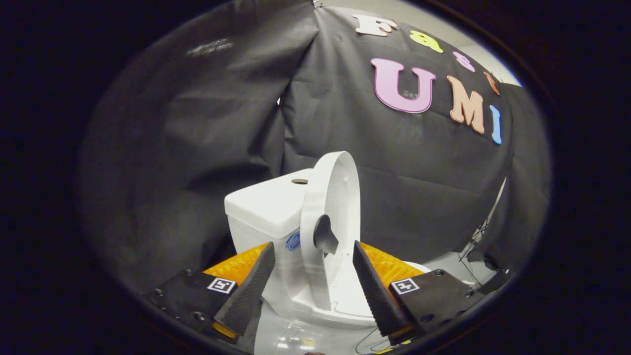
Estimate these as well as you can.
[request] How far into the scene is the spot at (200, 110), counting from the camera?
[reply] 25.4 cm
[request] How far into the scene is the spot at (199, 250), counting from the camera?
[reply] 26.3 cm
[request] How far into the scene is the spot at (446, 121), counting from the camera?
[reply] 52.0 cm
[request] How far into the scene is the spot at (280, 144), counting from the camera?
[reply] 58.4 cm
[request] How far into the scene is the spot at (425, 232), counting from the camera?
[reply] 71.6 cm
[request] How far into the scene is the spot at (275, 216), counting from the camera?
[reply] 17.9 cm
